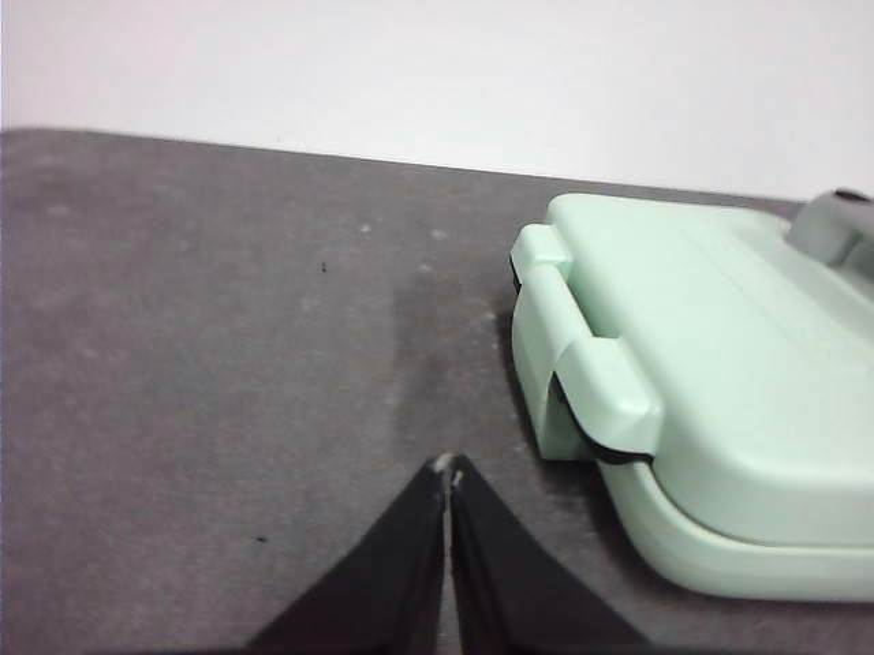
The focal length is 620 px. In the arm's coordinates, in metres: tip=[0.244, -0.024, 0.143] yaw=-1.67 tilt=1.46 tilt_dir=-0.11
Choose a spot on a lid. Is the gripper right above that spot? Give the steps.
Lid: at (720, 365)
Spot straight below the gripper: below the image
Offset right in the image ≈ 0.108 m
Offset up in the image ≈ 0.112 m
Image right, in the arm's axes = (cos(yaw), sin(yaw)) = (cos(-1.67), sin(-1.67)) = (-0.099, -0.995)
Image up, in the arm's axes = (-sin(yaw), cos(yaw)) = (0.995, -0.099)
Move = offset right × image right + offset up × image up = 0.108 × (-0.099, -0.995) + 0.112 × (0.995, -0.099) = (0.101, -0.119) m
Target = tip + move = (0.244, -0.024) + (0.101, -0.119) = (0.345, -0.143) m
Length of the move = √(0.101² + (-0.119)²) = 0.156 m
Lined up (within 0.02 m)? 0.156 ≥ 0.02, so no
